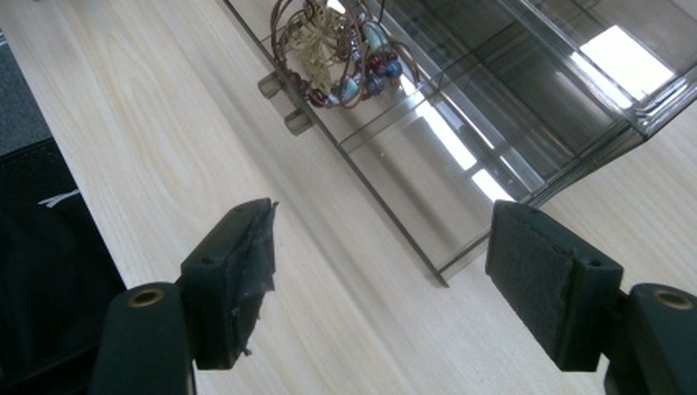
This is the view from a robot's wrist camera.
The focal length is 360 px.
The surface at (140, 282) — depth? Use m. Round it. 0.22
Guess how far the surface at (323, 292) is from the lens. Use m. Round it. 0.22
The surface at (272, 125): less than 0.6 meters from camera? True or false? True.
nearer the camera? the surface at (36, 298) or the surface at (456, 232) surface at (456, 232)
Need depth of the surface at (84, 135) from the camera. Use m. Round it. 0.25
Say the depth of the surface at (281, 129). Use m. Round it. 0.25
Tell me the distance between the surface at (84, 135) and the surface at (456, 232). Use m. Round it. 0.27
